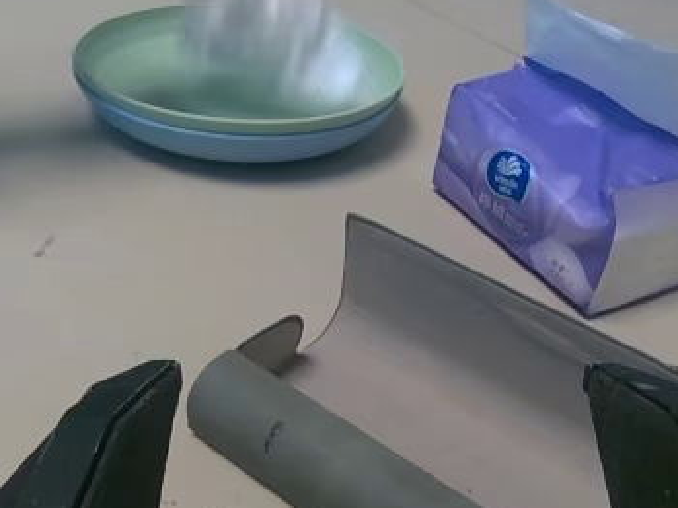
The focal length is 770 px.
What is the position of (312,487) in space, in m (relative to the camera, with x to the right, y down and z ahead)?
(-0.008, 0.069, 0.221)

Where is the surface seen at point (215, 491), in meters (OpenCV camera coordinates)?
(-0.038, 0.073, 0.229)

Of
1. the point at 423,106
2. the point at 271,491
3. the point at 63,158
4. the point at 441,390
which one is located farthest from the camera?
the point at 423,106

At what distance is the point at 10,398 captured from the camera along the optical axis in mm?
248

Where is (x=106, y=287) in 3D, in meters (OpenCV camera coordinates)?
(-0.093, 0.013, 0.303)

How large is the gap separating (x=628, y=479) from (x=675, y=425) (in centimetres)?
1.4

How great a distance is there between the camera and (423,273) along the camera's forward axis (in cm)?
26.4

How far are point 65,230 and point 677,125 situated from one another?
0.855ft

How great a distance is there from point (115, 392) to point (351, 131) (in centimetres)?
30.9

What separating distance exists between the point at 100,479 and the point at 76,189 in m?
0.297

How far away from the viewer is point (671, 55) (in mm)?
302

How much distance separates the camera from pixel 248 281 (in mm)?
319

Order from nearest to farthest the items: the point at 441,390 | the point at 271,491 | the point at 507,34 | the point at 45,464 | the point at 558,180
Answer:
the point at 45,464
the point at 271,491
the point at 441,390
the point at 558,180
the point at 507,34

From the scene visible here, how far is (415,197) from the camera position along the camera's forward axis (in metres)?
0.397

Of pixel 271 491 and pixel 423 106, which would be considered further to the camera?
pixel 423 106

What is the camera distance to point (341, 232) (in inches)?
14.16

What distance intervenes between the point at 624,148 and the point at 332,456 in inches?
7.61

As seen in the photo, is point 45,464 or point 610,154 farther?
point 610,154

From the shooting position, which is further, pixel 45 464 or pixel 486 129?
pixel 486 129

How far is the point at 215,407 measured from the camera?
0.771 ft

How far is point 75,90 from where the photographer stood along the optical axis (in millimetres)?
452

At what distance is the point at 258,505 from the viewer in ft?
0.746

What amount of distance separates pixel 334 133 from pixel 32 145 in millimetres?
155
